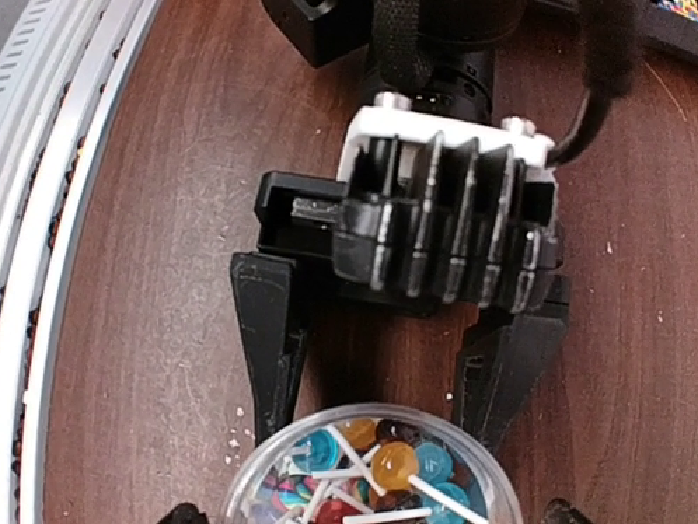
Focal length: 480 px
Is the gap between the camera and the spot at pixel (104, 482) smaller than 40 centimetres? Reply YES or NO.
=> YES
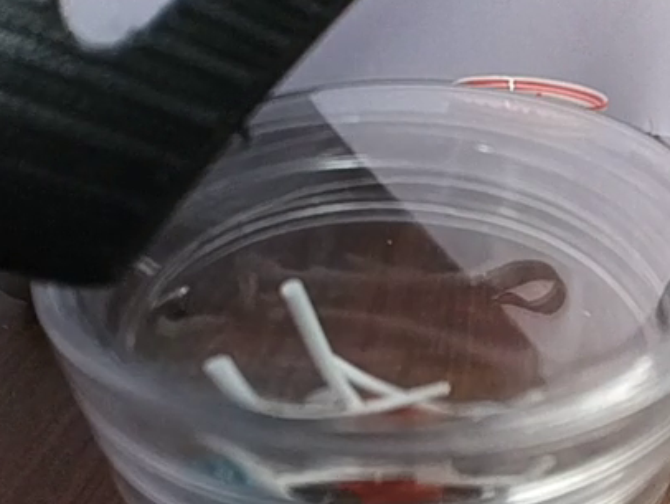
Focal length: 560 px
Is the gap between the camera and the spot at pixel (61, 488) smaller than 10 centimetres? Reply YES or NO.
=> NO
